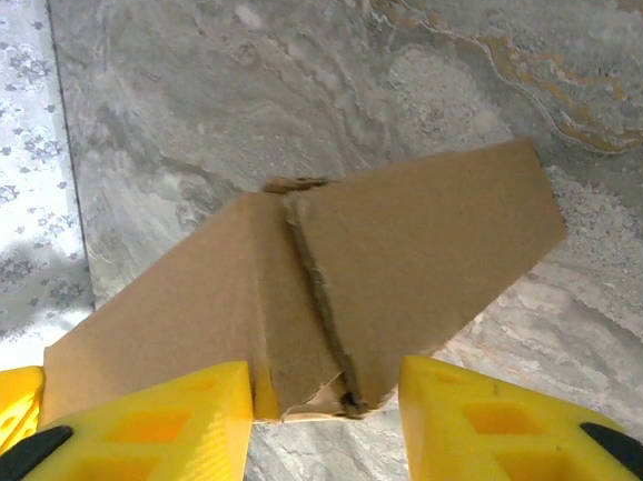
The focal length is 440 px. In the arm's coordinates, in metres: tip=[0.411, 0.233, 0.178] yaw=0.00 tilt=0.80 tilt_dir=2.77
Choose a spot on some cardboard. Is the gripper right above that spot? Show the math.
Cardboard: pixel (320, 280)
Where the gripper would land: (325, 379)
Offset right in the picture: about -0.006 m
Offset up in the picture: about 0.019 m
Picture right, in the arm's axes = (cos(yaw), sin(yaw)) = (cos(0.00), sin(0.00)) = (1.000, 0.000)
Picture up, in the arm's axes = (-sin(yaw), cos(yaw)) = (0.000, 1.000)
Move = offset right * picture right + offset up * picture up = -0.006 * (1.000, 0.000) + 0.019 * (0.000, 1.000) = (-0.006, 0.019) m
Goal = tip + move = (0.411, 0.233) + (-0.006, 0.019) = (0.405, 0.252) m
Distance to move = sqrt((-0.006)^2 + 0.019^2) = 0.01992 m
Lined up (within 0.02 m)? 0.01992 < 0.02, so yes
